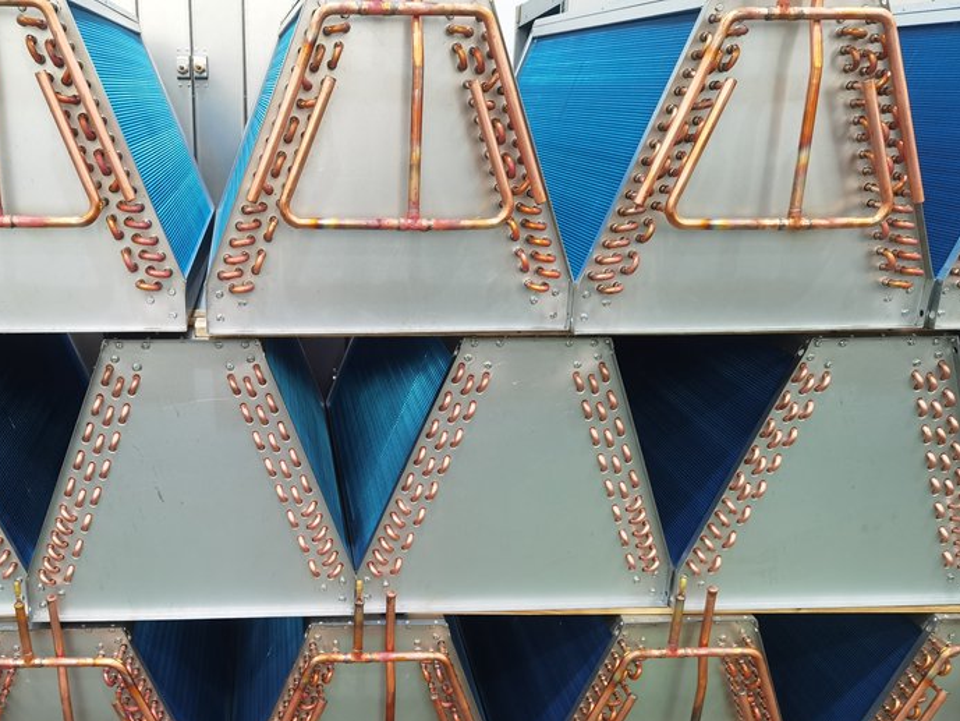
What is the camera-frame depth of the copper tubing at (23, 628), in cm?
165.0
